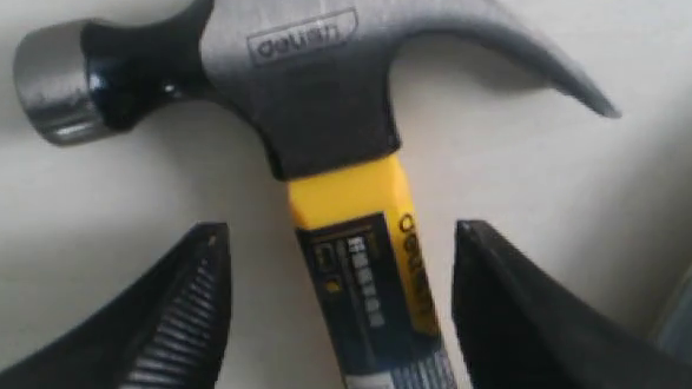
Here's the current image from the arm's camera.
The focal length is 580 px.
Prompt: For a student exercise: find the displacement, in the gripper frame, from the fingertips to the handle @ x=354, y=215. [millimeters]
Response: right: 2, up: 13, back: 3

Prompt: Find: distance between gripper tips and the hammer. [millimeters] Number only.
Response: 46

